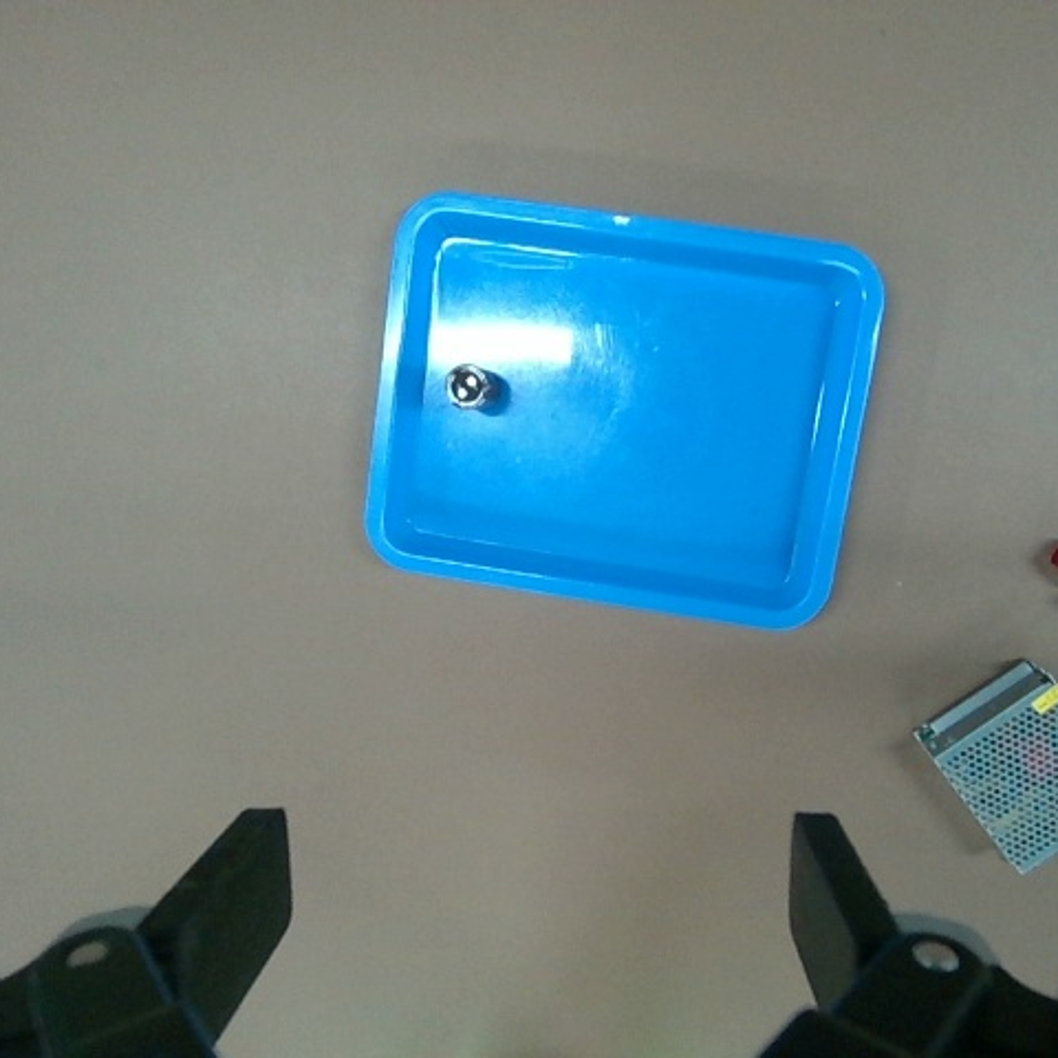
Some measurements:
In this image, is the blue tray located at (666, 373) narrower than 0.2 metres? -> No
